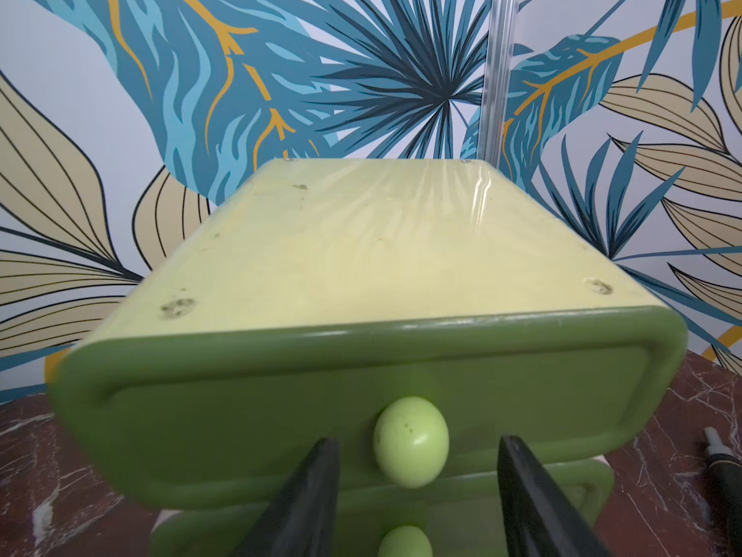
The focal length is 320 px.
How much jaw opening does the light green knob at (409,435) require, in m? 0.023 metres
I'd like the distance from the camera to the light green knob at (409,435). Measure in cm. 9.5 centimetres
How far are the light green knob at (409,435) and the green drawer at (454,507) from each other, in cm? 6.4 centimetres
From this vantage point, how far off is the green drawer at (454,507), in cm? 13.4 centimetres
